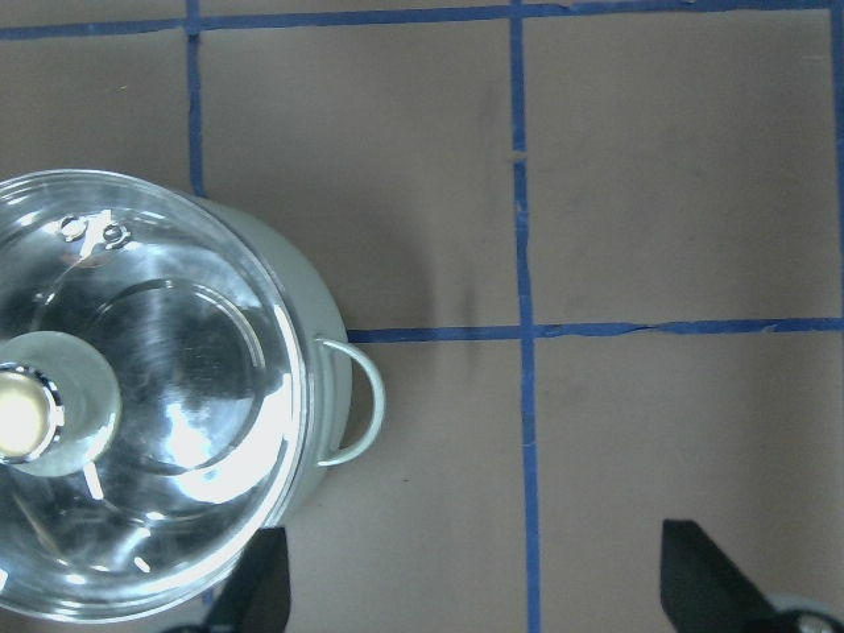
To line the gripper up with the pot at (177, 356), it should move 181 mm left and 2 mm up.
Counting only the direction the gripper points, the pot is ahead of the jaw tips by 259 mm.
